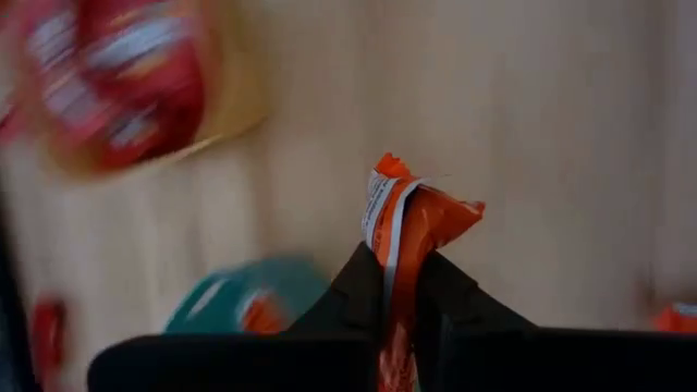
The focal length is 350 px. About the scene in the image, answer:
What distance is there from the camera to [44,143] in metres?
0.22

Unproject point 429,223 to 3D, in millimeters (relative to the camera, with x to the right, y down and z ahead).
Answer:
(19, 6, 85)

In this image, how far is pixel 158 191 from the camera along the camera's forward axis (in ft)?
0.90

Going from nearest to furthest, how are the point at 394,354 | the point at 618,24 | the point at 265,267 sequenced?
the point at 394,354 → the point at 618,24 → the point at 265,267

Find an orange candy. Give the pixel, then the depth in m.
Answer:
(412, 227), 0.085 m

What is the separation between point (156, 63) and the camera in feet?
0.59

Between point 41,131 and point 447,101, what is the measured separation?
0.25 meters

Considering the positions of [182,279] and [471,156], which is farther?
[182,279]

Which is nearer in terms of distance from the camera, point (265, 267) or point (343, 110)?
point (343, 110)

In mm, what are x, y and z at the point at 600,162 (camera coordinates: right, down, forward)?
(121, -18, 169)

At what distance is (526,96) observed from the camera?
0.18 meters

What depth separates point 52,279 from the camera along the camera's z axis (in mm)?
340

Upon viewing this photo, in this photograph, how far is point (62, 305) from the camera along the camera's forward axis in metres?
0.34

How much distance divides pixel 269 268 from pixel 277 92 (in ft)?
0.38

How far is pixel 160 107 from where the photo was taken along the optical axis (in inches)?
7.59

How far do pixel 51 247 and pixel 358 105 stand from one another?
33.2 centimetres

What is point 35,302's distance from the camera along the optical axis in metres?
0.36

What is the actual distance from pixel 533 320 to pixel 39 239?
42.6 centimetres
